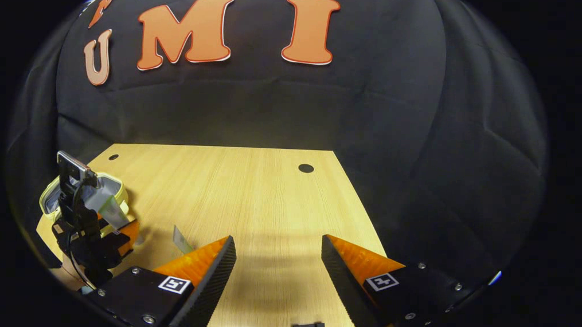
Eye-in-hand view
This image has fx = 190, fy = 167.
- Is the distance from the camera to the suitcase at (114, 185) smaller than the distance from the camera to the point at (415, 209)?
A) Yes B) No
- A) Yes
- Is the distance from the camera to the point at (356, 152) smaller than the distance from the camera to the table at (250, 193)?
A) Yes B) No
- B) No
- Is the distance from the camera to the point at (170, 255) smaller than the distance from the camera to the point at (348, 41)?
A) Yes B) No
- A) Yes
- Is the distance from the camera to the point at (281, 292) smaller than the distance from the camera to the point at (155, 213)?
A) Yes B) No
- A) Yes
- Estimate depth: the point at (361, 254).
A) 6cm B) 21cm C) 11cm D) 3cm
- C) 11cm
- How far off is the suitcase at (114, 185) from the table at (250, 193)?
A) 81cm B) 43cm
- B) 43cm
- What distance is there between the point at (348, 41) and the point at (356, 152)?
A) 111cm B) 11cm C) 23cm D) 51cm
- D) 51cm
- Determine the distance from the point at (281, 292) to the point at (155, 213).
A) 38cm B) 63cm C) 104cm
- A) 38cm
